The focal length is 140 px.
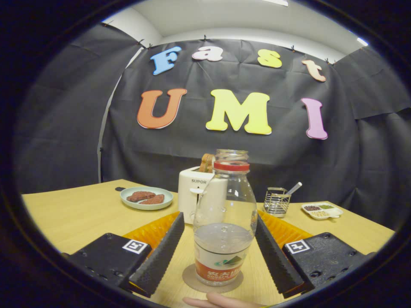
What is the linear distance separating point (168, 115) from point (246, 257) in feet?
2.666

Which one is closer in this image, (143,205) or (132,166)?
(143,205)

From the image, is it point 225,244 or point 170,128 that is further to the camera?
point 170,128

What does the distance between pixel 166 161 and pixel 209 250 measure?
66.5cm

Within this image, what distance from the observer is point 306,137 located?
23.94 inches

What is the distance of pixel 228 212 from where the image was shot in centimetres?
10.6

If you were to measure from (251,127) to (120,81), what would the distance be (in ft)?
3.646

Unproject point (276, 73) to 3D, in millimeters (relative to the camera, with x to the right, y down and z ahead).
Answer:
(453, -633, 704)

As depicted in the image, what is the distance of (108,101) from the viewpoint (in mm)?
819

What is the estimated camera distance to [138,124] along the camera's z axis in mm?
805

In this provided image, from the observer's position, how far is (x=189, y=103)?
0.759 meters

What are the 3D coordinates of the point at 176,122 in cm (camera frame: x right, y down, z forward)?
(-16.7, -19.8, 75.4)

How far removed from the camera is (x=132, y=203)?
0.366m

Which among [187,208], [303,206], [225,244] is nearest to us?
[225,244]

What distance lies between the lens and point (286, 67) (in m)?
0.695

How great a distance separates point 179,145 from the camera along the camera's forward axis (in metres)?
0.728

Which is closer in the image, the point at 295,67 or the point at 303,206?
the point at 303,206

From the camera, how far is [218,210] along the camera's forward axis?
0.108 meters

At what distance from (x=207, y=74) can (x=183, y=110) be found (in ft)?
1.115

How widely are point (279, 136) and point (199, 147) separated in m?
0.412

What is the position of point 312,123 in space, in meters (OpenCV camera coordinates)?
(0.599, -0.206, 0.607)

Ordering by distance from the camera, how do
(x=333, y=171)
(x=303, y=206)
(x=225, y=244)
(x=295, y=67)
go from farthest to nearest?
1. (x=295, y=67)
2. (x=333, y=171)
3. (x=303, y=206)
4. (x=225, y=244)

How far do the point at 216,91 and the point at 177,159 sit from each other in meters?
0.499
